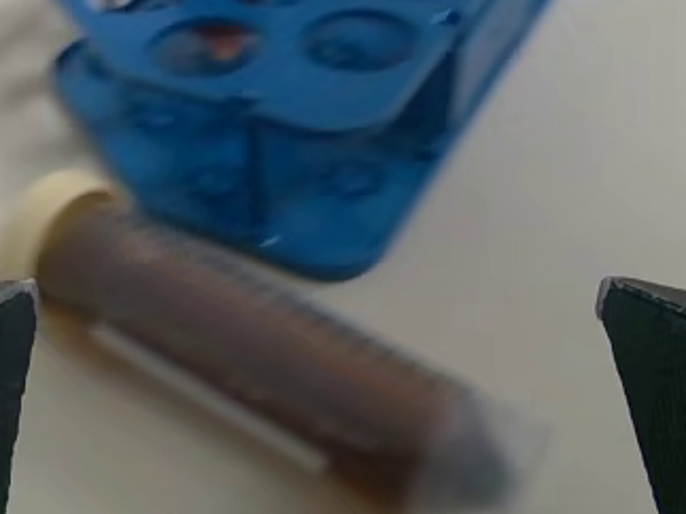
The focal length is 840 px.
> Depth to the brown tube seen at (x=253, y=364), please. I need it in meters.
0.155 m
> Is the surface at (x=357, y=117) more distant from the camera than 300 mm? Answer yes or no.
no
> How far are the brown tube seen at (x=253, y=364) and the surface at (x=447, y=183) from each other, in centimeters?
8.7 cm
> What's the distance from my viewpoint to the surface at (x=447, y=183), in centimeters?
22.0 cm
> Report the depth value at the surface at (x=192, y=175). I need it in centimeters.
21.5 cm
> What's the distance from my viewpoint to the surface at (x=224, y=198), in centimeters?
20.9 cm
